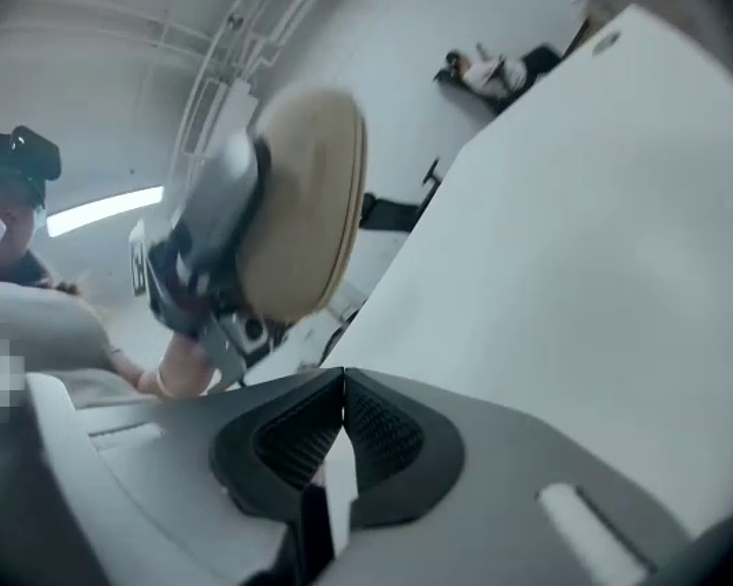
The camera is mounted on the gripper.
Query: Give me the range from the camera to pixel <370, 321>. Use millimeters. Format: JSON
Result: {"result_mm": 429}
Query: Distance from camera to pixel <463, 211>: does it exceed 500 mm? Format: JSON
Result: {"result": false}
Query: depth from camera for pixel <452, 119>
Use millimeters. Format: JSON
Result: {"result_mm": 1740}
